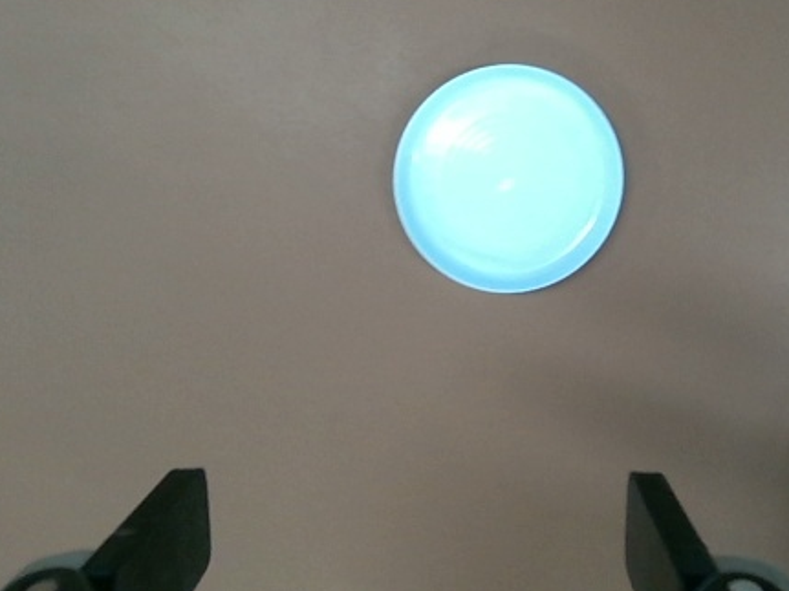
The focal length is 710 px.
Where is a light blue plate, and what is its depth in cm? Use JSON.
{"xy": [511, 158], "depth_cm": 59.4}
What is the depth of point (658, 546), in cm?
12.5
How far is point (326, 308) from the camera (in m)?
0.62
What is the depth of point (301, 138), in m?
0.61
